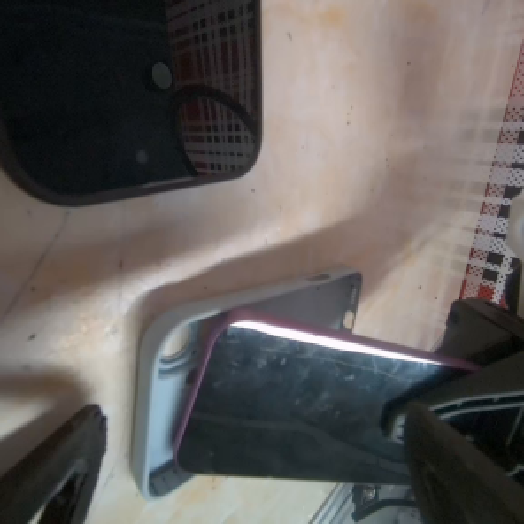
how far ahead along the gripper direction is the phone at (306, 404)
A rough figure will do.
About 0.03 m, forward only.
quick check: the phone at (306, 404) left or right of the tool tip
The answer is right.
